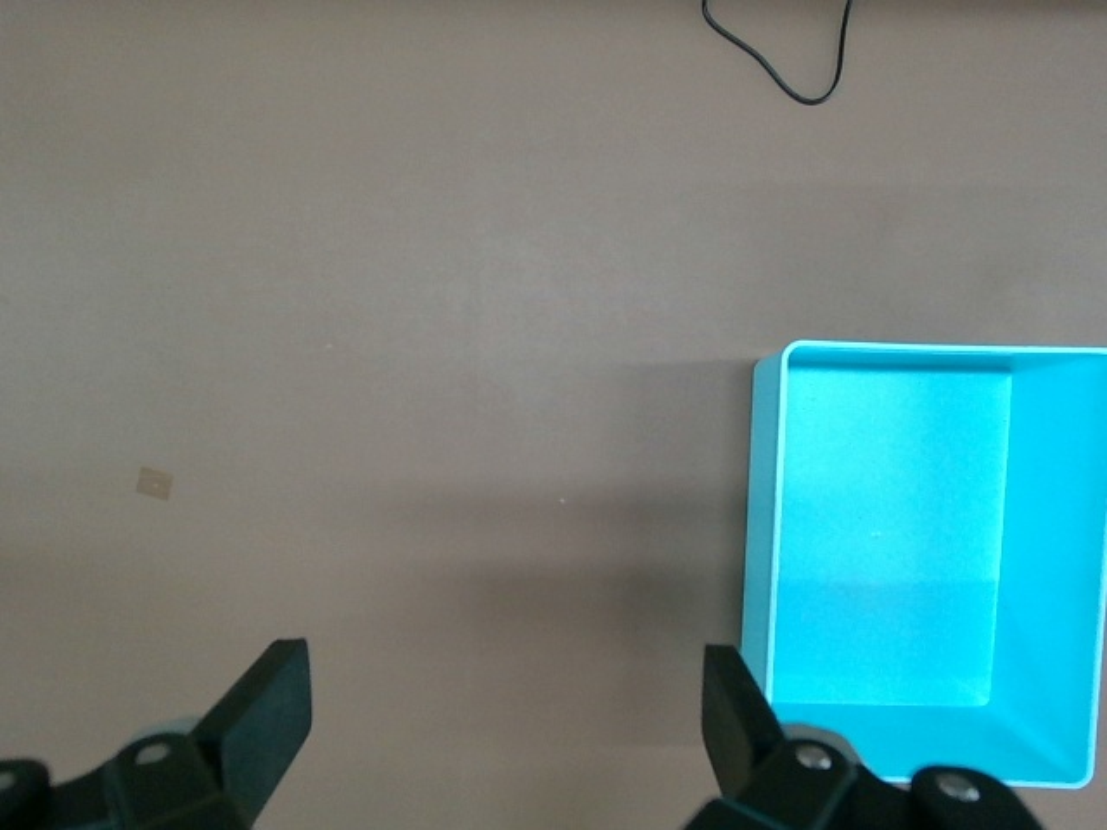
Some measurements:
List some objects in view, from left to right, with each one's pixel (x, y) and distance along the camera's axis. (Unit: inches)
small brown square: [151, 481], 22.8 in
blue plastic bin: [926, 531], 22.6 in

